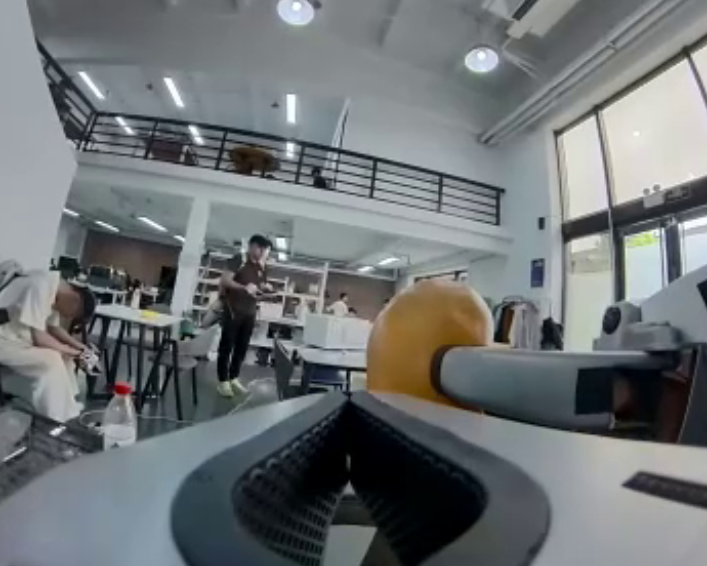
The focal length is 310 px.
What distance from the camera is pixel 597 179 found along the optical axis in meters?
3.56

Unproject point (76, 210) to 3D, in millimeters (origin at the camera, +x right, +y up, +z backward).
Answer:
(-6439, 1526, -5576)

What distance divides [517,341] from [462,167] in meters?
3.14

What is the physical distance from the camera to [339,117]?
229.25 inches

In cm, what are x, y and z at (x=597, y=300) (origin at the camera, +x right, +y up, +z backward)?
(319.0, -30.2, -351.5)

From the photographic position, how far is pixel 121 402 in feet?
1.53

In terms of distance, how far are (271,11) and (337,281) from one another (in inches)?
223.08

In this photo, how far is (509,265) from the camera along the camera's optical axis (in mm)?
4879

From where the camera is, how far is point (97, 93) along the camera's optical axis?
4.97m

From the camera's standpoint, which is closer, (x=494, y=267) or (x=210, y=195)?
(x=210, y=195)

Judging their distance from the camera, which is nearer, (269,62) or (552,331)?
(552,331)

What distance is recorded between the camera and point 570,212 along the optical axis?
4.04 m

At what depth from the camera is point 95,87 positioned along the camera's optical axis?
4.74 meters

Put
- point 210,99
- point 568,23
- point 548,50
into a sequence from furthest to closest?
1. point 210,99
2. point 548,50
3. point 568,23

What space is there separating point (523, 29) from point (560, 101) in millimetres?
1267

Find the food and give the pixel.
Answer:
[425, 329]

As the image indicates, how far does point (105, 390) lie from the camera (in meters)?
2.06

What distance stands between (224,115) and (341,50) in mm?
3555
